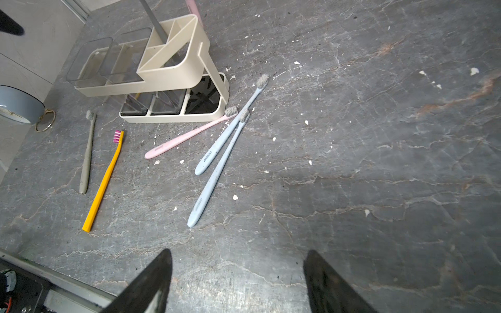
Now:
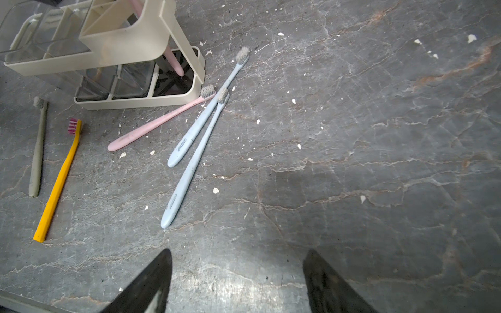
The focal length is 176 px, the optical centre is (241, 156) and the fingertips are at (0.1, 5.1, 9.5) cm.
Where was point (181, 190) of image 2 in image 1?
[206, 195]
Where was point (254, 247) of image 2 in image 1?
[267, 249]
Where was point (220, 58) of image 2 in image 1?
[242, 82]
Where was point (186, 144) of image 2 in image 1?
[211, 156]
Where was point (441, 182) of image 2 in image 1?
[441, 201]
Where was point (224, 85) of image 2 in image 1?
[245, 106]
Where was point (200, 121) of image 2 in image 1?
[223, 137]
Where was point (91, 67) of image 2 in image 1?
[140, 91]
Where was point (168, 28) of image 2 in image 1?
[203, 63]
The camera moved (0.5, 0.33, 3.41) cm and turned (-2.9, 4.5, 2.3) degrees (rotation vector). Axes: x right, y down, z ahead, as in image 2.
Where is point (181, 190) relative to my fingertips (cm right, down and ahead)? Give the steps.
Same point in image 1: (206, 195)
Lens distortion: small
Corrected for the turn = (206, 195) rotated by (2.9, -4.5, -2.3) degrees = (193, 188)
Parallax in x = 193 - 181 = 12 px
Pixels from centre = 193 - 241 = -48 px
Depth = (focal length × move right - pixels from centre × move ahead) / parallax = (176 × 0.5 - (-48) × 3.41) / 12 = (88 - (-163.68)) / 12 = 251.68 / 12 = 21.0 cm
Right of the camera ≈ -7.1 cm
Down from the camera ≈ 3.7 cm
From the fingertips = (right, down, depth) - fingertips = (-7.1, 3.7, 21.0) - (0.1, 5.1, 9.5) = (-7.2, -1.4, 11.5) cm
Is that point where the fingertips would close? no
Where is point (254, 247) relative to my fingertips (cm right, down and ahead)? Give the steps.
Same point in image 1: (267, 249)
Lens distortion: small
Corrected for the turn = (267, 249) rotated by (2.9, -4.5, -2.3) degrees = (256, 236)
Parallax in y = 236 - 247 = -11 px
Pixels from centre = 236 - 156 = 80 px
Depth = (focal length × move down - pixels from centre × move ahead) / parallax = (176 × 0.33 - 80 × 3.41) / (-11) = (58.08 - 272.8) / (-11) = -214.72 / (-11) = 19.5 cm
Right of the camera ≈ 1.4 cm
Down from the camera ≈ 9.4 cm
From the fingertips = (right, down, depth) - fingertips = (1.4, 9.4, 19.5) - (0.1, 5.1, 9.5) = (1.3, 4.3, 10.0) cm
Is that point where the fingertips would close? no
